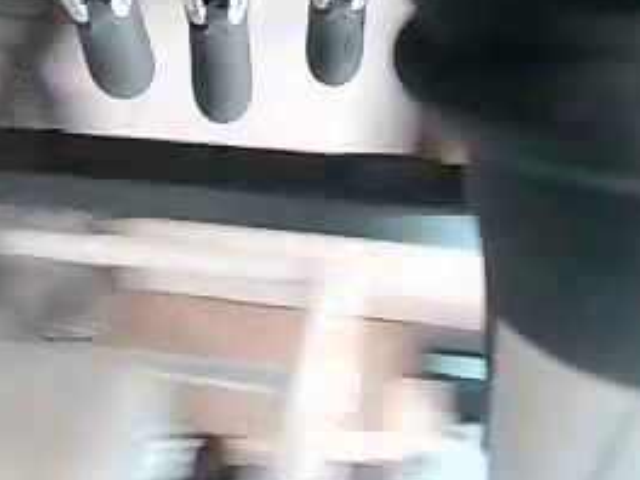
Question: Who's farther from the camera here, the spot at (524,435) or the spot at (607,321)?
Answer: the spot at (524,435)

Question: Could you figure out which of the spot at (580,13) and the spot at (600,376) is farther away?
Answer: the spot at (600,376)

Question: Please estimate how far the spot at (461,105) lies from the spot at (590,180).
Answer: roughly 13mm

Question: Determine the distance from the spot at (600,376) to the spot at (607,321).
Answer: roughly 9mm

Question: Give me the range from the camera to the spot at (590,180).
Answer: roughly 67mm

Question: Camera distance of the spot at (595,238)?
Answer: roughly 71mm

